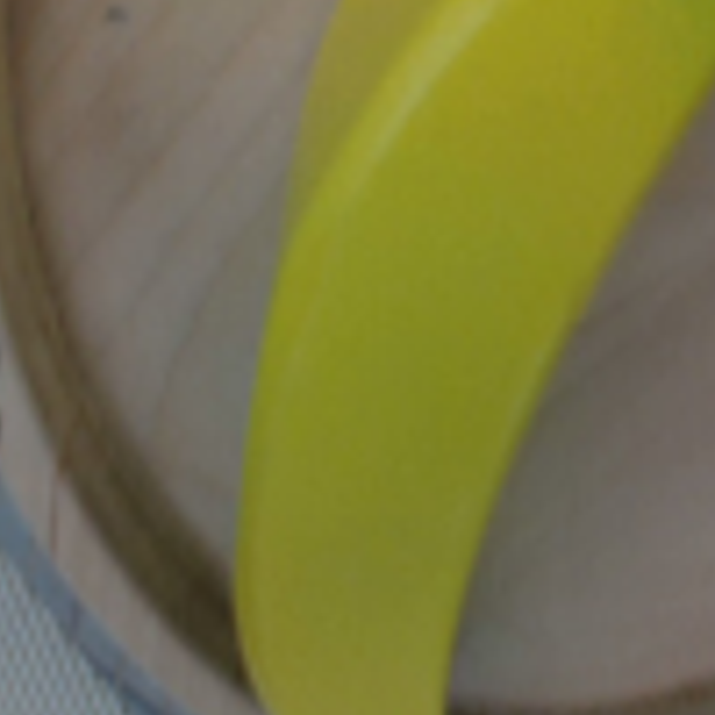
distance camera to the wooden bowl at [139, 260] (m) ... 0.096
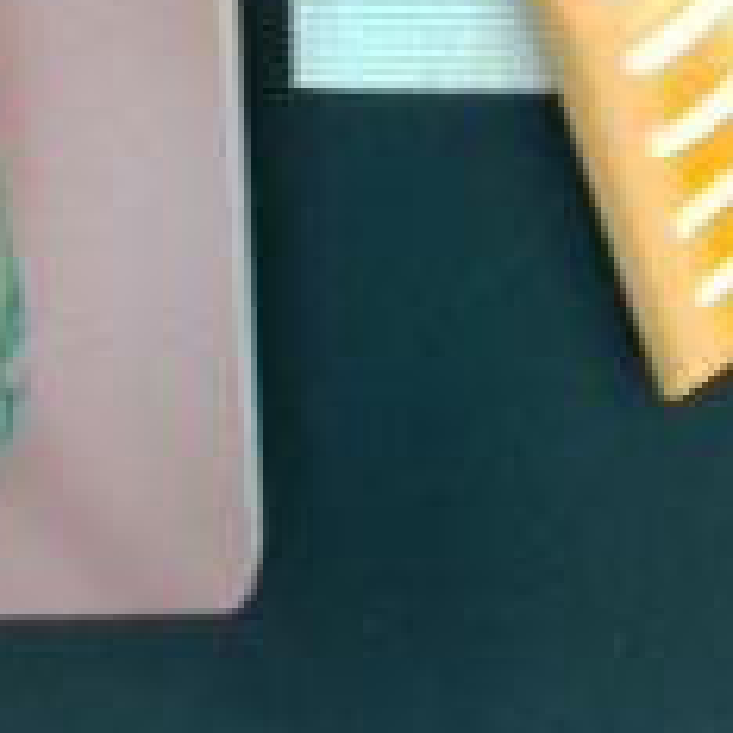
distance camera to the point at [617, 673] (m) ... 0.231
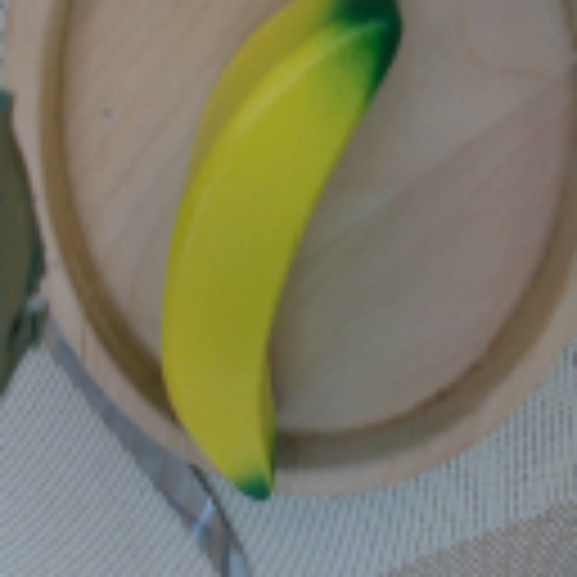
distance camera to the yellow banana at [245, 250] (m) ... 0.108
